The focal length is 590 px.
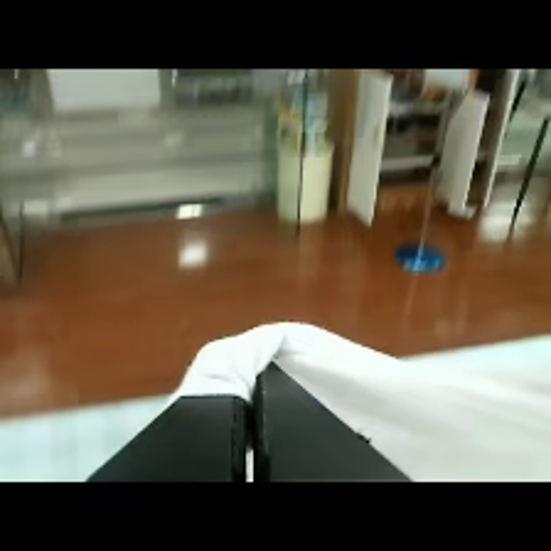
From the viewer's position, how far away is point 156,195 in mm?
1829
